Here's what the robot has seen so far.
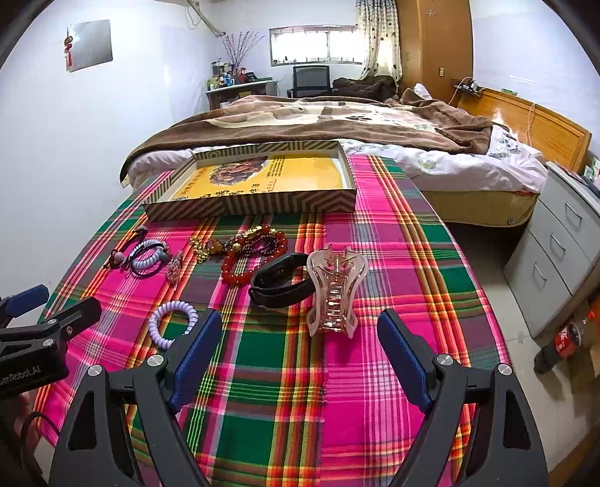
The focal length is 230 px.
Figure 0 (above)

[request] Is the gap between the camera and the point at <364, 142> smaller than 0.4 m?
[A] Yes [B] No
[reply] B
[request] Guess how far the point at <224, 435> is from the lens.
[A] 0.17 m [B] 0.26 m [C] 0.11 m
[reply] C
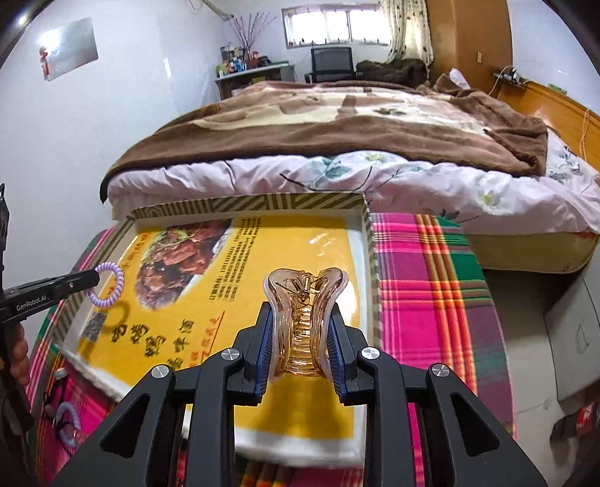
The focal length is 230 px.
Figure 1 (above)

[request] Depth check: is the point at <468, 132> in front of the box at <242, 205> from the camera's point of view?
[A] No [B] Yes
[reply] A
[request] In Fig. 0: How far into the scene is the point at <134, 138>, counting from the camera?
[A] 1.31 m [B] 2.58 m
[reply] A
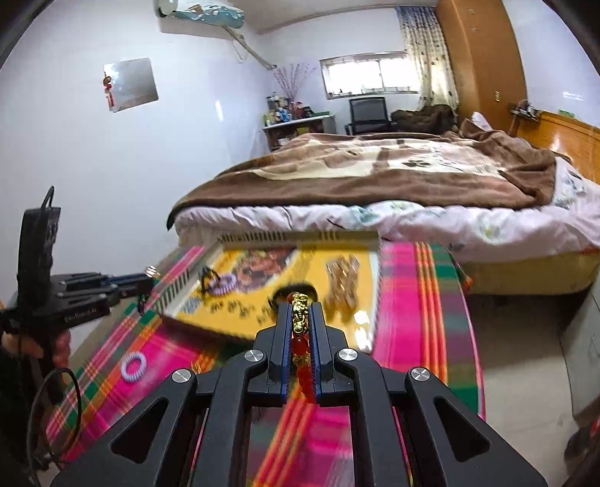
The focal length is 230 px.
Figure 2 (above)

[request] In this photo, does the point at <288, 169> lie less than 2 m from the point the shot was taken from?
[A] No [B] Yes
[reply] B
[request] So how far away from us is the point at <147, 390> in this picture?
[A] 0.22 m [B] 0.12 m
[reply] A
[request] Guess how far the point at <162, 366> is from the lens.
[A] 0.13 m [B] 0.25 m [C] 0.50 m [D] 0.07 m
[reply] B
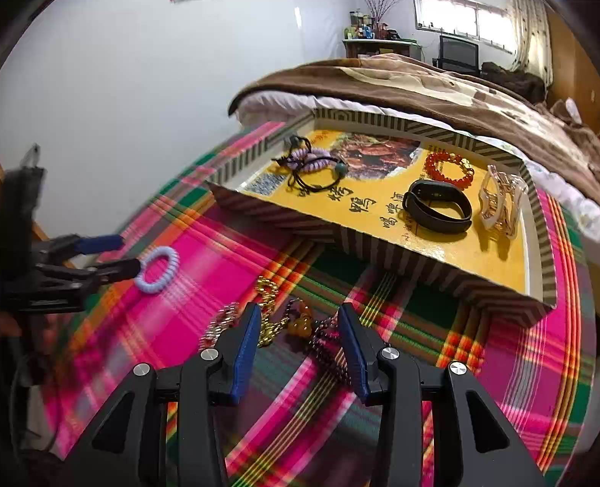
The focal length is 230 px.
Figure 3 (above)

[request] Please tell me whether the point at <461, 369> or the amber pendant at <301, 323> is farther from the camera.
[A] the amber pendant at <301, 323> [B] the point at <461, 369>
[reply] A
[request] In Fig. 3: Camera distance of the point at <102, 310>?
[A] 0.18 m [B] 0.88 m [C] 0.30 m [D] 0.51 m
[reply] A
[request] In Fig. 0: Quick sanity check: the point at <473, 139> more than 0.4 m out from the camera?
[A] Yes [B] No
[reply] A
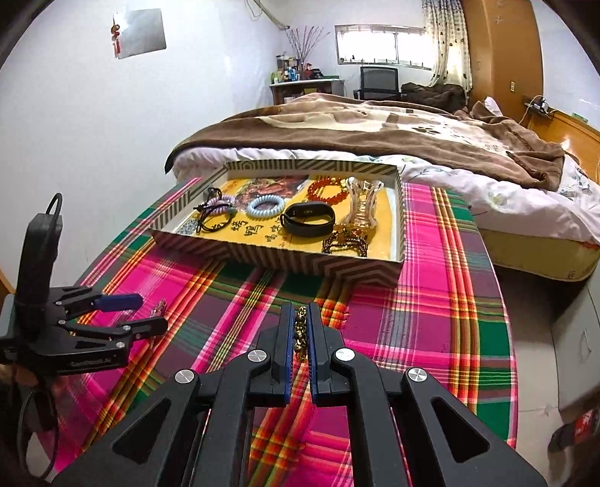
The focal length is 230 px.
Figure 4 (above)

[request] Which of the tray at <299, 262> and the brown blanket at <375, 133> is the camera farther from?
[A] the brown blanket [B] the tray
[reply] A
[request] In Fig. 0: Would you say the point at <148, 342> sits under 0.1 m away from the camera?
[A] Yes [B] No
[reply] B
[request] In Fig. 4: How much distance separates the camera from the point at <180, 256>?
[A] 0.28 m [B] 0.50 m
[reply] A
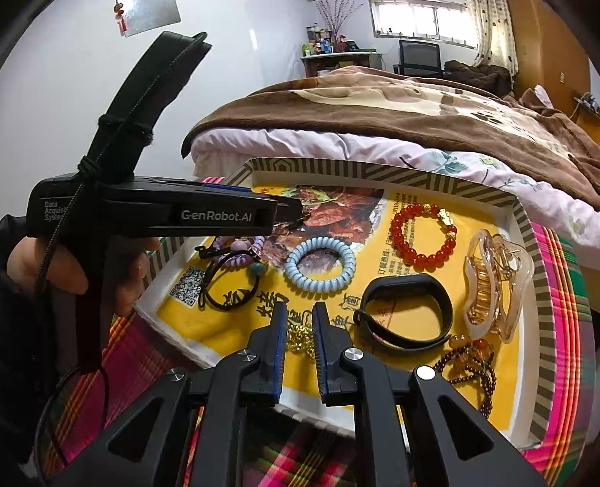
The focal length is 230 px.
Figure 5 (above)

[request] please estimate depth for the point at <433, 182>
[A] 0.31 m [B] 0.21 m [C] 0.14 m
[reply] B
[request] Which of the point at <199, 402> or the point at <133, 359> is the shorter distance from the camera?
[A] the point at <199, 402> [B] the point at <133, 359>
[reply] A
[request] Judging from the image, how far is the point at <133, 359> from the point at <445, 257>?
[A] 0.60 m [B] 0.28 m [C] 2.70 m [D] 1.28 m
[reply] B
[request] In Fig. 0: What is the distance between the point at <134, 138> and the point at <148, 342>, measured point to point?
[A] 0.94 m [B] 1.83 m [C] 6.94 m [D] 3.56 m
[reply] B
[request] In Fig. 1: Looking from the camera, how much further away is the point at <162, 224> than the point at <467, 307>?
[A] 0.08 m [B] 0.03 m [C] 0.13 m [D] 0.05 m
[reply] C
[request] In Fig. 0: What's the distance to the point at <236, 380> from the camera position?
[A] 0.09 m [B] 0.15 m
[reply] B
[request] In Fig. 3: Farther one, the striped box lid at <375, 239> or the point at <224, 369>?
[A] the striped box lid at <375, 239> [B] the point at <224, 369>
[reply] A
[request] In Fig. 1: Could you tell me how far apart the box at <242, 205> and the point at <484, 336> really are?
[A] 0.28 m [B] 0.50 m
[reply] A
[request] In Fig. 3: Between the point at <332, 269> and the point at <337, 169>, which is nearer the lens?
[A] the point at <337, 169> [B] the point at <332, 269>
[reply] B
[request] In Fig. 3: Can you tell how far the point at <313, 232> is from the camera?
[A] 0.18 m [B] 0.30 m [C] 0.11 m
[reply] A
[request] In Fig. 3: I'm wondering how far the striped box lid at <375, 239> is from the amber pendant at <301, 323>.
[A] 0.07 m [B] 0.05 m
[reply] A
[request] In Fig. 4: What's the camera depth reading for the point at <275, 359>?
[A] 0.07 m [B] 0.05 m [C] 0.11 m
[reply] A
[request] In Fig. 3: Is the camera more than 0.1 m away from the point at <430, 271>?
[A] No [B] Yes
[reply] B
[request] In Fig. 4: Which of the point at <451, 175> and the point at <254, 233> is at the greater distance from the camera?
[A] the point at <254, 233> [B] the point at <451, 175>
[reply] B
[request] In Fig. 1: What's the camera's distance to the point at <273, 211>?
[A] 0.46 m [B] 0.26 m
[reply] B
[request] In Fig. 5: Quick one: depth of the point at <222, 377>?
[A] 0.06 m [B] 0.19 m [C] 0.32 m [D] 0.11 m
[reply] A
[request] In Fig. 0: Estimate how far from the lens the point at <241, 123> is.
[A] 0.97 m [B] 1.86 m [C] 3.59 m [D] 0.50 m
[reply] A
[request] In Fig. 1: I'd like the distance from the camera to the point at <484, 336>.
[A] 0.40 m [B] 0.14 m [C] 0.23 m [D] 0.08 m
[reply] B
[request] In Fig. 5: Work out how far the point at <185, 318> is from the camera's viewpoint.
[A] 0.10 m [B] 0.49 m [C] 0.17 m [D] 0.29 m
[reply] C
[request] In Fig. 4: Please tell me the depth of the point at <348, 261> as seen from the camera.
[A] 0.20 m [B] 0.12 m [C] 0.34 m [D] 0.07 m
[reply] A
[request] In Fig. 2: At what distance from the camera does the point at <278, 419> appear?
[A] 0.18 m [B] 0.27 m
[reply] A
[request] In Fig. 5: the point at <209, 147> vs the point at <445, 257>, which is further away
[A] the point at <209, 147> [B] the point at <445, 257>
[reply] A
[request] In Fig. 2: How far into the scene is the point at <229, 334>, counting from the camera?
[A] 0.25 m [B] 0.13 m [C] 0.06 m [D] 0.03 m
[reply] A
